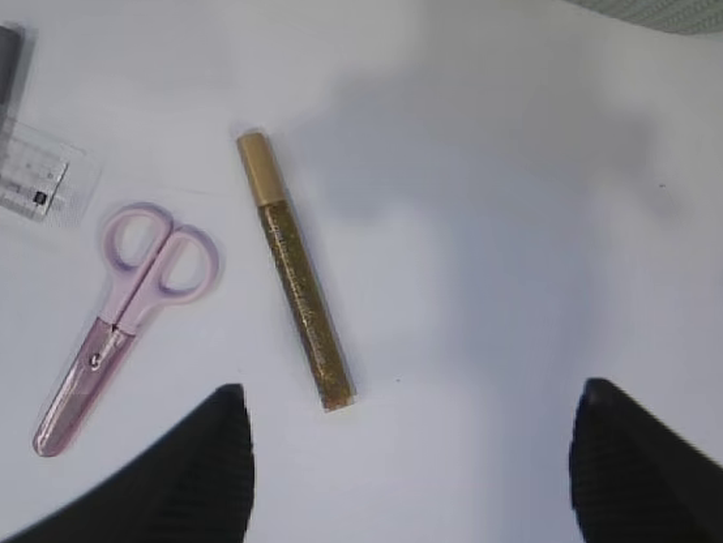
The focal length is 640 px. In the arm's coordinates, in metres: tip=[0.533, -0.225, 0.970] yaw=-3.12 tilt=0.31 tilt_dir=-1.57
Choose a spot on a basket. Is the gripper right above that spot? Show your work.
Basket: at (684, 5)
Going straight down, the gripper lands at: (401, 277)
Gap right in the picture ≈ 0.105 m
Gap up in the picture ≈ 0.107 m
Picture right, in the arm's axes = (cos(yaw), sin(yaw)) = (cos(-3.12), sin(-3.12)) = (-1.000, -0.022)
Picture up, in the arm's axes = (-sin(yaw), cos(yaw)) = (0.022, -1.000)
Move = gap right · picture right + gap up · picture up = 0.105 · (-1.000, -0.022) + 0.107 · (0.022, -1.000) = (-0.103, -0.109) m
Goal = tip + move = (0.533, -0.225) + (-0.103, -0.109) = (0.430, -0.334) m
Distance to move = √((-0.103)² + (-0.109)²) = 0.150 m
Lined up (within 0.02 m)? 0.150 ≥ 0.02, so no
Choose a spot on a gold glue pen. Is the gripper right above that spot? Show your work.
Gold glue pen: at (278, 223)
Going straight down, the gripper lands at: (401, 277)
Gap right in the picture ≈ -0.054 m
Gap up in the picture ≈ 0.025 m
Picture right, in the arm's axes = (cos(yaw), sin(yaw)) = (cos(-3.12), sin(-3.12)) = (-1.000, -0.022)
Picture up, in the arm's axes = (-sin(yaw), cos(yaw)) = (0.022, -1.000)
Move = gap right · picture right + gap up · picture up = -0.054 · (-1.000, -0.022) + 0.025 · (0.022, -1.000) = (0.055, -0.024) m
Goal = tip + move = (0.533, -0.225) + (0.055, -0.024) = (0.588, -0.249) m
Distance to move = √(0.055² + (-0.024)²) = 0.060 m
Lined up (within 0.02 m)? 0.060 ≥ 0.02, so no
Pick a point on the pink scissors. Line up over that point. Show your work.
Pink scissors: at (140, 290)
Going straight down, the gripper lands at: (401, 277)
Gap right in the picture ≈ -0.118 m
Gap up in the picture ≈ -0.004 m
Picture right, in the arm's axes = (cos(yaw), sin(yaw)) = (cos(-3.12), sin(-3.12)) = (-1.000, -0.022)
Picture up, in the arm's axes = (-sin(yaw), cos(yaw)) = (0.022, -1.000)
Move = gap right · picture right + gap up · picture up = -0.118 · (-1.000, -0.022) + (-0.004) · (0.022, -1.000) = (0.118, 0.007) m
Goal = tip + move = (0.533, -0.225) + (0.118, 0.007) = (0.651, -0.218) m
Distance to move = √(0.118² + 0.007²) = 0.118 m
Lined up before moving (within 0.02 m)? 0.118 ≥ 0.02, so no
